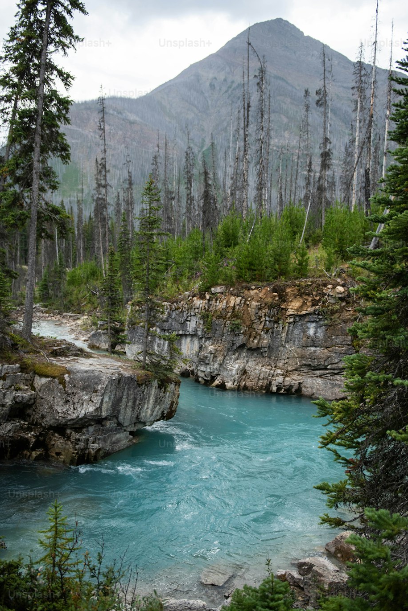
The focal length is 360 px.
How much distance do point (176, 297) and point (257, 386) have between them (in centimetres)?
950

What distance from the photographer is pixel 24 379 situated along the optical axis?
12341mm

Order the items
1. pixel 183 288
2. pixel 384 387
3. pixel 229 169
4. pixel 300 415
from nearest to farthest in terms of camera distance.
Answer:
1. pixel 384 387
2. pixel 300 415
3. pixel 183 288
4. pixel 229 169

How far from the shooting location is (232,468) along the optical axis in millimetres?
13147

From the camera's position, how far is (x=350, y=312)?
2142 cm

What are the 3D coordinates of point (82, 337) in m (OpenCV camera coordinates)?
(-11.55, 3.06, 34.33)

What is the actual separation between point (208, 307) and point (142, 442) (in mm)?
12063

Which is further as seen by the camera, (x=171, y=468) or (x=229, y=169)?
(x=229, y=169)

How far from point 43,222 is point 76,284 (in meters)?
35.1

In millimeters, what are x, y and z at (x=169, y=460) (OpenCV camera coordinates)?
(-1309, 5924, 13650)

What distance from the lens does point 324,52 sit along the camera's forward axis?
102 ft

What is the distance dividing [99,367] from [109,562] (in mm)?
6996

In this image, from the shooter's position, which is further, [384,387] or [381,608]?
[384,387]

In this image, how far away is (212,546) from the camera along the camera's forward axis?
878 centimetres

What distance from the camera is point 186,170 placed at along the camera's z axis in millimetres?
51210

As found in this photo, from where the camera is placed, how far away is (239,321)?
23728mm

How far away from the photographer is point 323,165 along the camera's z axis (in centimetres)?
3312

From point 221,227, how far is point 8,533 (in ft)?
81.8

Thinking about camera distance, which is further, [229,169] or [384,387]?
[229,169]

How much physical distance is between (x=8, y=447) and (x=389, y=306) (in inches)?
493

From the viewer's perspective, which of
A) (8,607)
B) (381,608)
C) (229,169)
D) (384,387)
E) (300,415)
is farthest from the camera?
(229,169)

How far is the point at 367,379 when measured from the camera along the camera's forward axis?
563 centimetres

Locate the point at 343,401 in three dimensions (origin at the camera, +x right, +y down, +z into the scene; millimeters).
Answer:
(2367, 1639, 6067)
